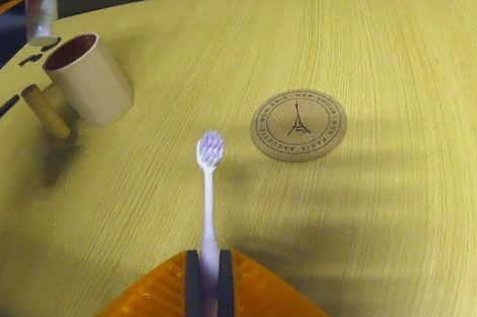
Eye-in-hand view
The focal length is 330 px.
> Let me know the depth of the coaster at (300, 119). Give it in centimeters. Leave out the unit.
29.8
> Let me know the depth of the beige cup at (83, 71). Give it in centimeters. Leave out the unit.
33.2
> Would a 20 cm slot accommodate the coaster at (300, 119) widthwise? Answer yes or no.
yes
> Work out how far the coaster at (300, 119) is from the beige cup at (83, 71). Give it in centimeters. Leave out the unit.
22.6
